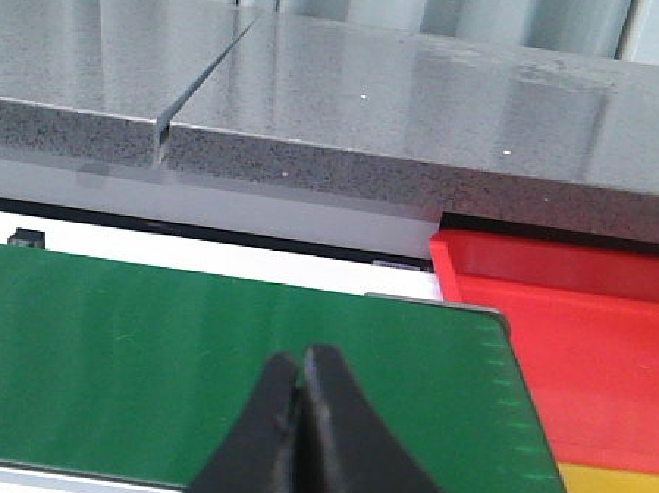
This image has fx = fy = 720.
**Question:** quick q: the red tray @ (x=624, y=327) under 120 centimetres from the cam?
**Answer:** yes

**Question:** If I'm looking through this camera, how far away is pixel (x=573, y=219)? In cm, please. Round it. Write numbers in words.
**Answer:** fifty-four centimetres

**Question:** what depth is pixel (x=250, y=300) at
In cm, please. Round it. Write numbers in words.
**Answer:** thirty-seven centimetres

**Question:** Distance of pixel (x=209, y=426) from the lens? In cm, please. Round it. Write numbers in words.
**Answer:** twenty-nine centimetres

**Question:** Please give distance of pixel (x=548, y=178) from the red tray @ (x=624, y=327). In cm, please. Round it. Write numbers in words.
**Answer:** twelve centimetres

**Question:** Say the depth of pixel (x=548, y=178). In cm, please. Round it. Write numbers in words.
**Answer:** fifty-three centimetres

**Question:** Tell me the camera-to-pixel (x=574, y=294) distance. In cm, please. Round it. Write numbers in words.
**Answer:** fifty-eight centimetres

